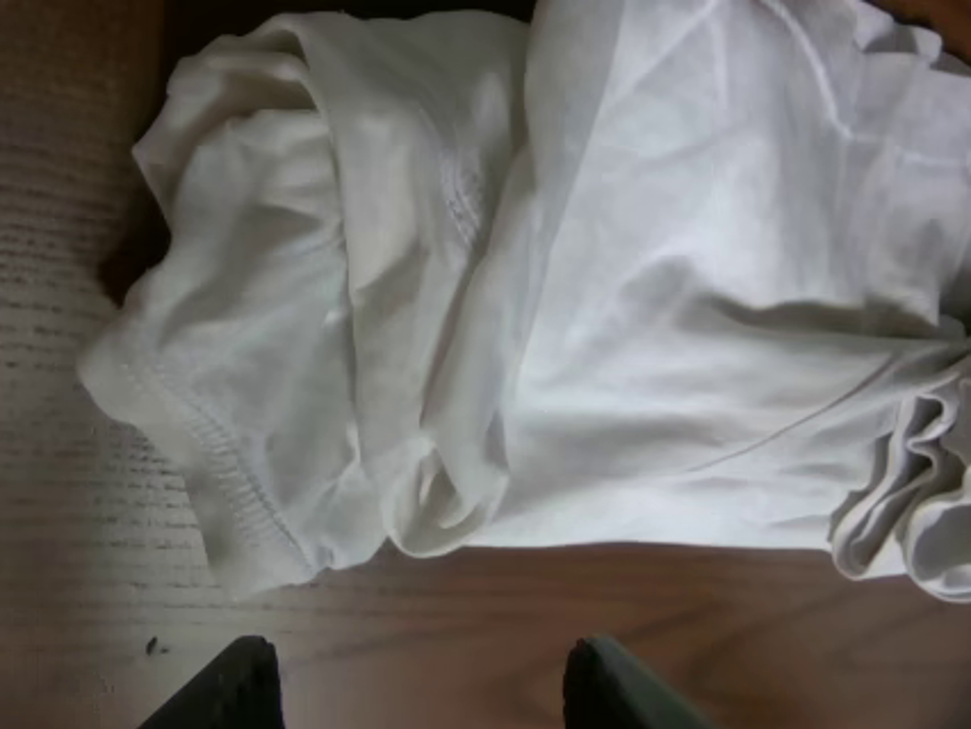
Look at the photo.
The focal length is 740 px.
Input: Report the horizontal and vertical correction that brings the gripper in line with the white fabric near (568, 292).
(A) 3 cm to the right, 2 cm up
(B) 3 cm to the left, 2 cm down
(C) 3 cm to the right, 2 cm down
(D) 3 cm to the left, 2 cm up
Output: (A) 3 cm to the right, 2 cm up
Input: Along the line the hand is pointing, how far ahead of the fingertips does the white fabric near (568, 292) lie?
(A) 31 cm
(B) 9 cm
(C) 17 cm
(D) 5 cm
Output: (B) 9 cm
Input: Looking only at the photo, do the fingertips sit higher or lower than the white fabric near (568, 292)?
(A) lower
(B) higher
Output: (A) lower
